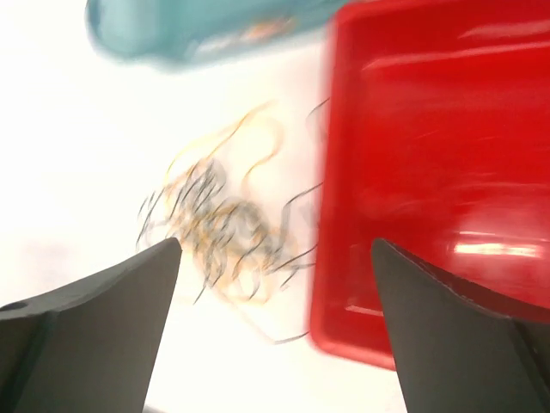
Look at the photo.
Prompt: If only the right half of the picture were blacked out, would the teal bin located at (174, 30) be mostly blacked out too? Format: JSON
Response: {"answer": "no"}

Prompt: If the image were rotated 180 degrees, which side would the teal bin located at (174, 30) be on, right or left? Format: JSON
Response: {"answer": "right"}

